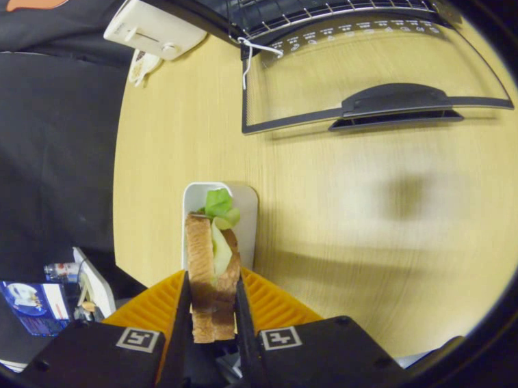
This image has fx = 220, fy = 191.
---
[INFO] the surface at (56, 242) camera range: 624 mm.
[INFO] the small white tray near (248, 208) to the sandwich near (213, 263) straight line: 103 mm.
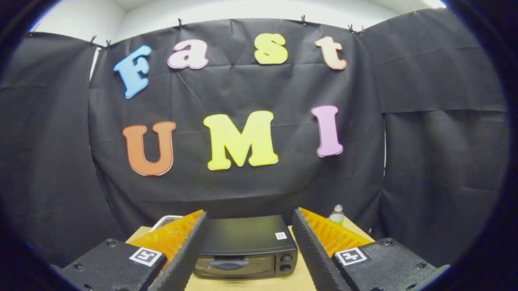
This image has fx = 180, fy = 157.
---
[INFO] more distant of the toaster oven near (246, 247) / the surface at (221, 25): The surface at (221, 25).
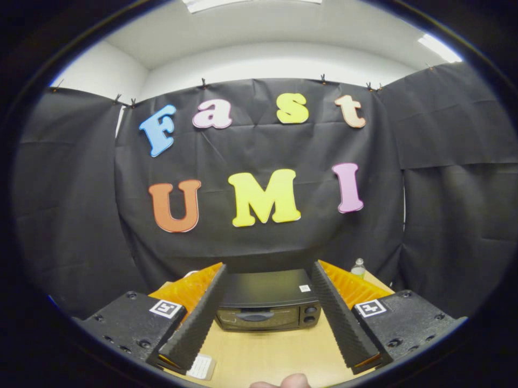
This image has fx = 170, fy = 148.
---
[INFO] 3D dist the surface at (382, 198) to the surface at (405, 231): 340 mm.
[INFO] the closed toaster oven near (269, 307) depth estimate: 341 mm.
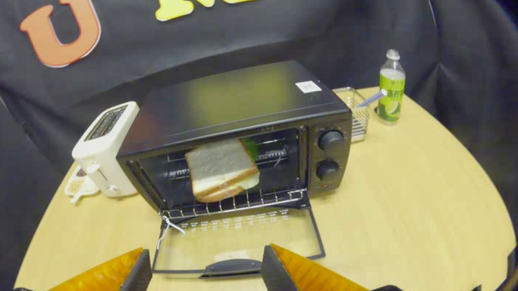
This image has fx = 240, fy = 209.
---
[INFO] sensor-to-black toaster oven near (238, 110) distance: 324 mm.
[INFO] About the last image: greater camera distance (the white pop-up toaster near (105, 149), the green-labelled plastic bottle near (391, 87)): The green-labelled plastic bottle.
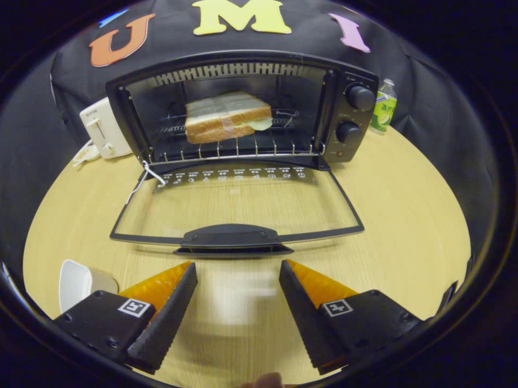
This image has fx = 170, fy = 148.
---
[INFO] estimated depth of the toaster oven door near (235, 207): 211 mm.
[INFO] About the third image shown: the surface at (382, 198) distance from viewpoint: 820 mm.
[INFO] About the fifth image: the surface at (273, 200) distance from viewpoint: 221 mm.
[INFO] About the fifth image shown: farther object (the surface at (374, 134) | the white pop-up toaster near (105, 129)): The surface at (374, 134).
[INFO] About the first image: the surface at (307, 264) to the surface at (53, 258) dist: 1068 mm.
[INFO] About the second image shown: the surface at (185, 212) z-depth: 777 mm.
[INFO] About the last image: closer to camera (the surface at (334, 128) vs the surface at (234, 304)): The surface at (234, 304).
